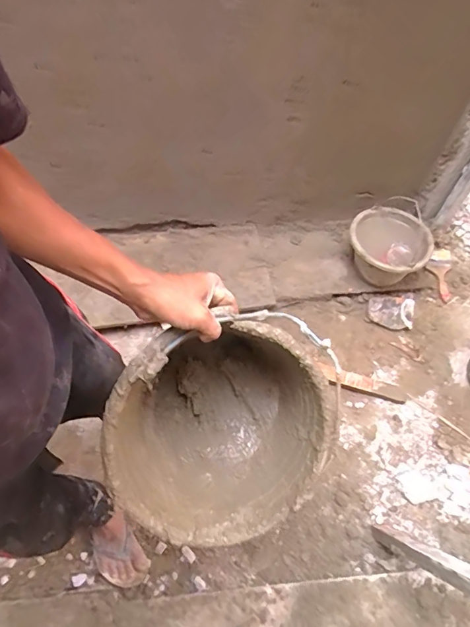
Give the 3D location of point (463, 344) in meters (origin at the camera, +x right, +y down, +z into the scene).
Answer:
(0.697, 0.096, 1.396)

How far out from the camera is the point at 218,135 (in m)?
1.296

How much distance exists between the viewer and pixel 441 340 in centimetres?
140.9

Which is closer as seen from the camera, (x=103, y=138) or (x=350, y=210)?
(x=103, y=138)

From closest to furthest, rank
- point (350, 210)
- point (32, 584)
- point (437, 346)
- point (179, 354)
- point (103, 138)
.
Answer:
point (179, 354) → point (32, 584) → point (103, 138) → point (437, 346) → point (350, 210)

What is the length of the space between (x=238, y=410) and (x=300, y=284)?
803 mm

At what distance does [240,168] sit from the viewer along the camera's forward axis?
139.7cm

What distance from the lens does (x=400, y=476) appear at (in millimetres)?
1225

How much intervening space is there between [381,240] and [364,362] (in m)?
0.374

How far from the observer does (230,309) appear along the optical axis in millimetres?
555

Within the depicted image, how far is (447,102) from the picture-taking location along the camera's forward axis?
124.1 cm

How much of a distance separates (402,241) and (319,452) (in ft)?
3.151

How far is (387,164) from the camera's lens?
4.671ft

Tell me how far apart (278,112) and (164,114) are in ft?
1.010

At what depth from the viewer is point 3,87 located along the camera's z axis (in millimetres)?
354

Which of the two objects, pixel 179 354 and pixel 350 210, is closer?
pixel 179 354

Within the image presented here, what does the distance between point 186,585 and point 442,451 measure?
761mm

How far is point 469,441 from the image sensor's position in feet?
4.167

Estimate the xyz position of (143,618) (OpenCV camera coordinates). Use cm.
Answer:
(-20.4, 68.3, 102.2)

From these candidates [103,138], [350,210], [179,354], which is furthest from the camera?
[350,210]

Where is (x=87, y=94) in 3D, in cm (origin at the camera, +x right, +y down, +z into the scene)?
(-36.7, -54.4, 113.5)

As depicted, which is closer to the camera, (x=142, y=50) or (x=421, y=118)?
(x=142, y=50)

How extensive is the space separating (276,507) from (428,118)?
3.838ft
